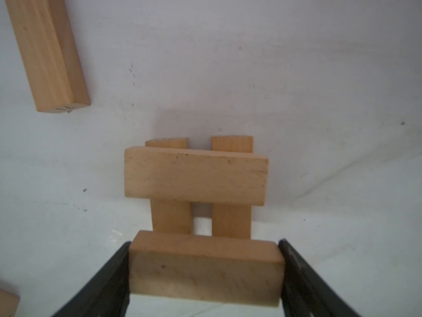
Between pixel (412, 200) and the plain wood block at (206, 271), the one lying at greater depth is pixel (412, 200).
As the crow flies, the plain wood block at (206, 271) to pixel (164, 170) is 51 mm.
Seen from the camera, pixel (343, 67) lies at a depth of 113 mm.
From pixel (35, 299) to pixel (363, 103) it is 271 mm.
